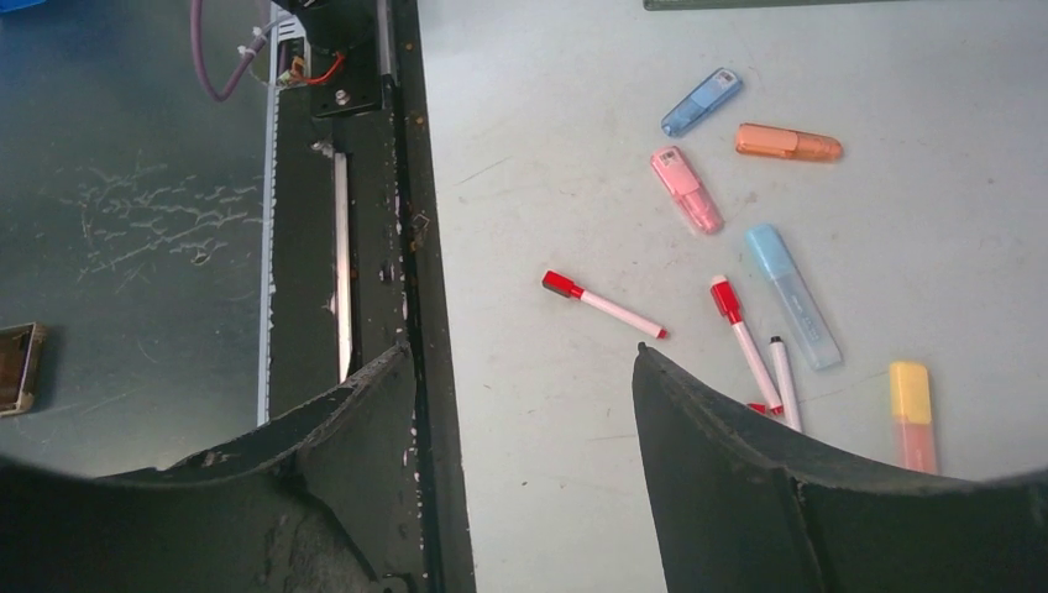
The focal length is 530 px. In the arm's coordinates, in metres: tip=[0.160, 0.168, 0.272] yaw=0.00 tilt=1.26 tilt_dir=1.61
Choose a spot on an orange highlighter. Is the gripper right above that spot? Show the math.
Orange highlighter: pixel (761, 141)
Spot straight below the gripper: (563, 445)
Offset right in the picture ≈ 0.175 m
Offset up in the picture ≈ 0.245 m
Picture right, in the arm's axes = (cos(yaw), sin(yaw)) = (cos(0.00), sin(0.00)) = (1.000, 0.000)
Picture up, in the arm's axes = (-sin(yaw), cos(yaw)) = (0.000, 1.000)
Move = offset right · picture right + offset up · picture up = 0.175 · (1.000, 0.000) + 0.245 · (0.000, 1.000) = (0.175, 0.245) m
New position = tip + move = (0.160, 0.168) + (0.175, 0.245) = (0.335, 0.413) m
Length of the move = √(0.175² + 0.245²) = 0.301 m
Lined up (within 0.02 m)? 0.301 ≥ 0.02, so no
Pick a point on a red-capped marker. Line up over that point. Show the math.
Red-capped marker: pixel (557, 283)
Spot straight below the gripper: (563, 445)
Offset right in the picture ≈ 0.000 m
Offset up in the picture ≈ 0.124 m
Picture right, in the arm's axes = (cos(yaw), sin(yaw)) = (cos(0.00), sin(0.00)) = (1.000, 0.000)
Picture up, in the arm's axes = (-sin(yaw), cos(yaw)) = (0.000, 1.000)
Move = offset right · picture right + offset up · picture up = 0.000 · (1.000, 0.000) + 0.124 · (0.000, 1.000) = (0.000, 0.124) m
New position = tip + move = (0.160, 0.168) + (0.000, 0.124) = (0.160, 0.292) m
Length of the move = √(0.000² + 0.124²) = 0.124 m
Lined up already (within 0.02 m)? 0.124 ≥ 0.02, so no
